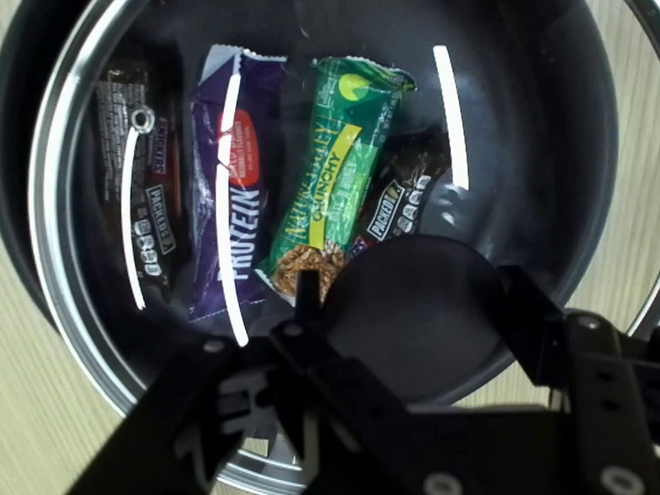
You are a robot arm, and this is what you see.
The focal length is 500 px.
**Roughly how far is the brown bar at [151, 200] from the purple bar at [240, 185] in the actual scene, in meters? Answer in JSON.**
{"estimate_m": 0.049}

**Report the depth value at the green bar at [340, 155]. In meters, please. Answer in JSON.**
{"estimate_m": 0.252}

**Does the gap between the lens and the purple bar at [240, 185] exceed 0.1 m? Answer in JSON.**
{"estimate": true}

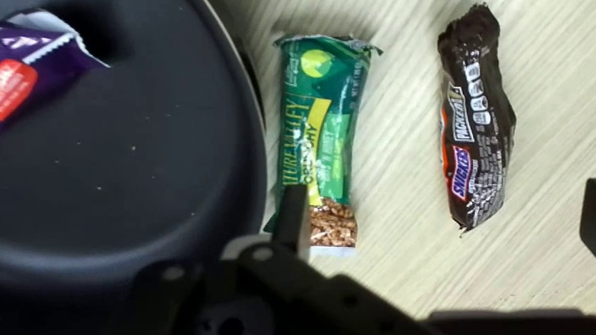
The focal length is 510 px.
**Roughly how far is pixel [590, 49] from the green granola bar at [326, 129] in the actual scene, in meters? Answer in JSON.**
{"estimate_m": 0.143}

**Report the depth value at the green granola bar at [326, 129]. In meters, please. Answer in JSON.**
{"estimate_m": 0.254}

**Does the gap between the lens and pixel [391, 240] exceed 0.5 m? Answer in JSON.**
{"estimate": false}

